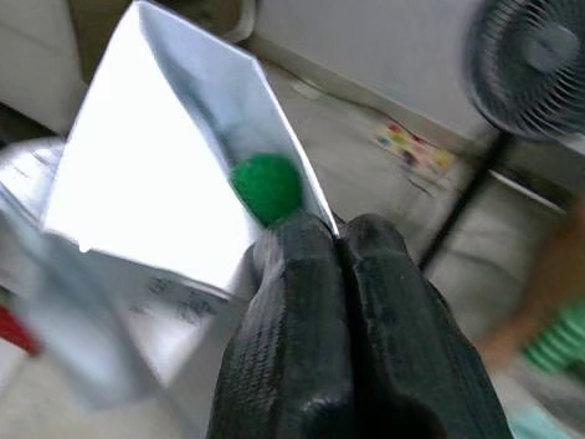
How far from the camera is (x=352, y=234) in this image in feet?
0.279

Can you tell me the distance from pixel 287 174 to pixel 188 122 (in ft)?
0.088

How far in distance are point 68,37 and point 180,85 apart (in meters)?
0.487

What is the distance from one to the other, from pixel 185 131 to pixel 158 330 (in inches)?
1.81

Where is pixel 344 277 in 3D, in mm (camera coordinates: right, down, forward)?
(8, 9, 75)

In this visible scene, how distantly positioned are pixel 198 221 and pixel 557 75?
2.407 ft

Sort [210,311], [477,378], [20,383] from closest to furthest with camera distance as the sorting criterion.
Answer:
[477,378] → [210,311] → [20,383]

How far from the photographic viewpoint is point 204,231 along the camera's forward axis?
0.353 feet

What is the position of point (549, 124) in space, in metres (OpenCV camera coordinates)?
(0.368, -0.135, 0.718)

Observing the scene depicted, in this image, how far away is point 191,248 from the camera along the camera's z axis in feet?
0.340

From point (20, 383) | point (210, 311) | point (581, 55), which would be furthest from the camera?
point (20, 383)

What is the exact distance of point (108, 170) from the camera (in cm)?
9.8

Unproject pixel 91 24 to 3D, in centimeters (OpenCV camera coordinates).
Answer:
(-21.9, -21.2, 54.0)

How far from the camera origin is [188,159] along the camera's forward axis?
0.115m

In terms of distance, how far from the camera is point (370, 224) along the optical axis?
0.286 feet

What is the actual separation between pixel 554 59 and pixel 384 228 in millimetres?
732

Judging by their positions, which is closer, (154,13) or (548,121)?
(154,13)

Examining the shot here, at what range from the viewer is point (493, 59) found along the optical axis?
0.753 meters

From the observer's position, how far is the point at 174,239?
0.101 meters

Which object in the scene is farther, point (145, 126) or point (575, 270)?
point (575, 270)

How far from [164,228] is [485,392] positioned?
2.60 inches

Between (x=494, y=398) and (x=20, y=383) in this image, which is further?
(x=20, y=383)

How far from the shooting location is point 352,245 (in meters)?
0.081
